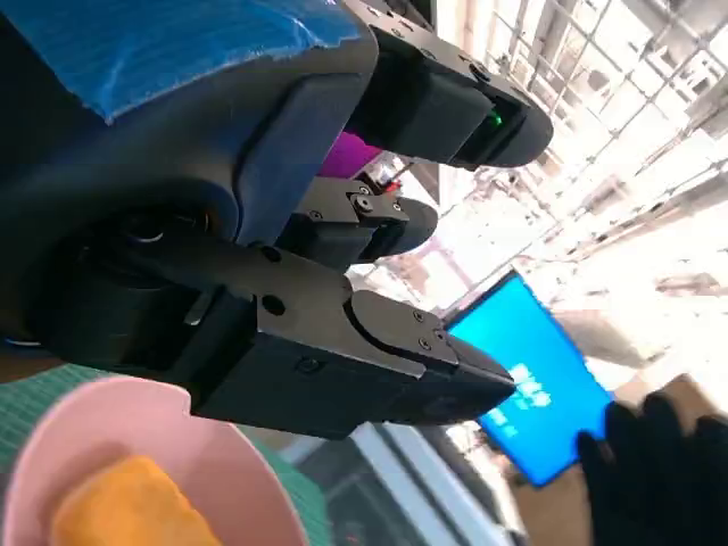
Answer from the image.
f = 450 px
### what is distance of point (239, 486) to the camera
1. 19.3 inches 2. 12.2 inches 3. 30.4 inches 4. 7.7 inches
2

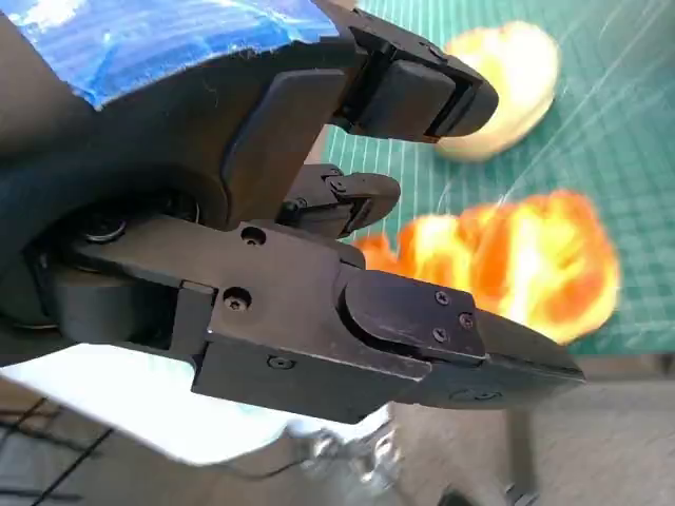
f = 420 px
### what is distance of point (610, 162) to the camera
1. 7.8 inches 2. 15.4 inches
1

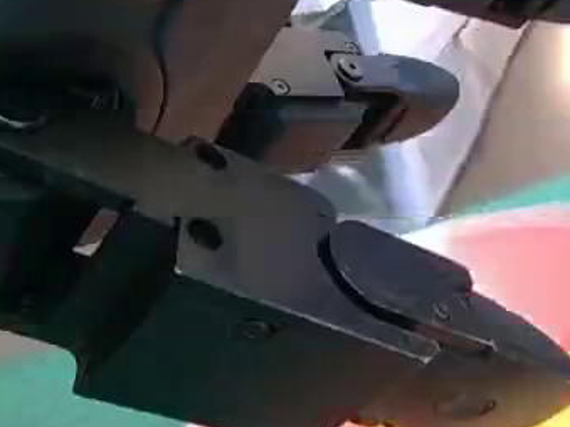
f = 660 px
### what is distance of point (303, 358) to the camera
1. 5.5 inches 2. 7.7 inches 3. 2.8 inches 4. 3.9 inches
3

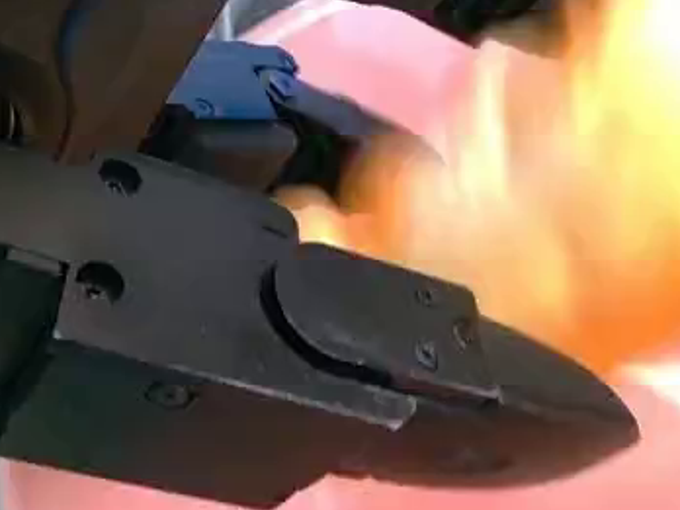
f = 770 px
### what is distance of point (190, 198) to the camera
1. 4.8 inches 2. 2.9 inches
2

